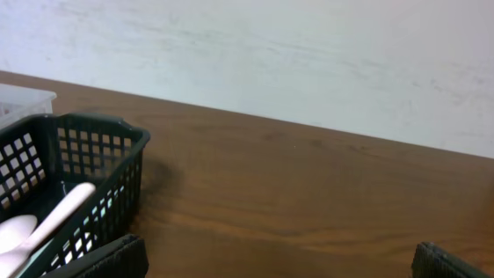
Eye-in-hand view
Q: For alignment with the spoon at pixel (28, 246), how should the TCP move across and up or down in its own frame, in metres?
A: 0.221 m left, then 0.105 m down
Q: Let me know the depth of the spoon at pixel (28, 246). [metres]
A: 0.250 m
